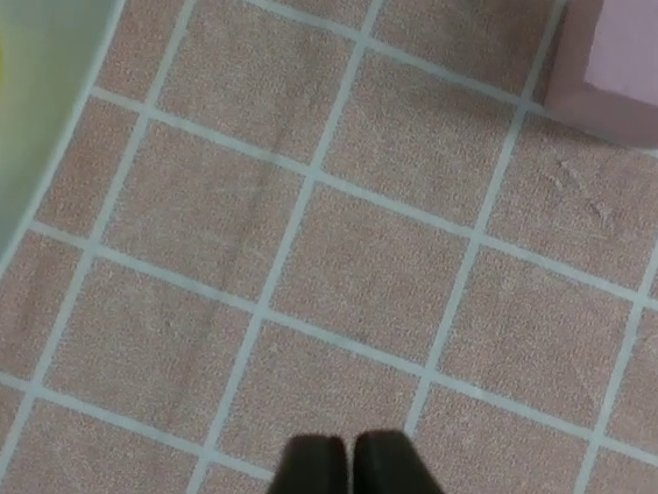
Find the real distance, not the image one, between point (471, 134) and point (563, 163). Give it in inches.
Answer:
~1.1 in
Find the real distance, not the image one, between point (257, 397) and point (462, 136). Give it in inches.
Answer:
~3.6 in
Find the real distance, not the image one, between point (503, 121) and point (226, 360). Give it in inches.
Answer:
~4.0 in
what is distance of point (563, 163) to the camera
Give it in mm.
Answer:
~297 mm
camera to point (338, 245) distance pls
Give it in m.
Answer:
~0.289 m
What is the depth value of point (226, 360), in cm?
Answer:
~28.3 cm
